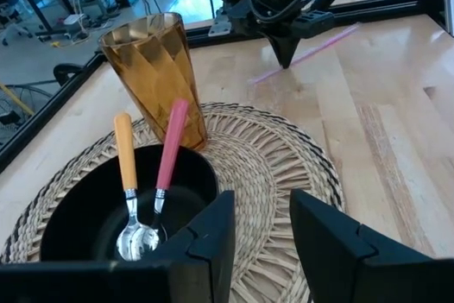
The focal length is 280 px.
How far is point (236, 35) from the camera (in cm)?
61.5
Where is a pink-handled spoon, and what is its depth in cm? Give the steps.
Position in the image: (147, 238)
Opposite edges: (142, 253), (187, 102)
Apparent span = sqrt((187 - 142)^2 + (253 - 102)^2) = 158 px
Real span ≈ 15.3 cm
Depth = focal length * real span / apparent span = 280 * 15.3 / 158 = 27.1 cm
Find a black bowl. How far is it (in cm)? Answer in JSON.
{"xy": [87, 222], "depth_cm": 28.3}
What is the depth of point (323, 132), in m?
0.360
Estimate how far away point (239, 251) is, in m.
0.259
